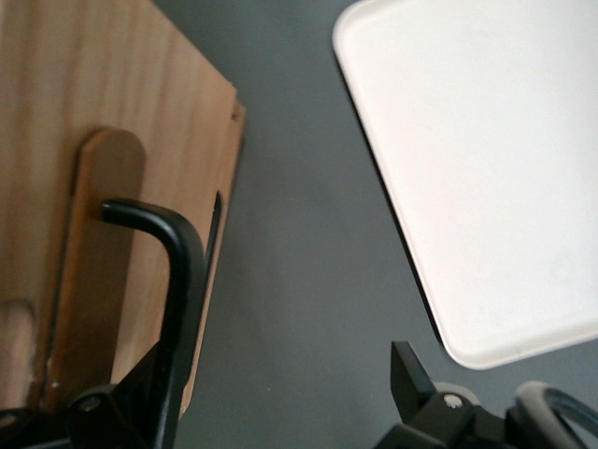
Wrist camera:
lens-to-spot at pixel column 436, row 108 distance: 357 mm
depth reading for the handle at column 178, row 282: 109 mm
the spot at pixel column 454, row 134 depth estimate: 357 mm
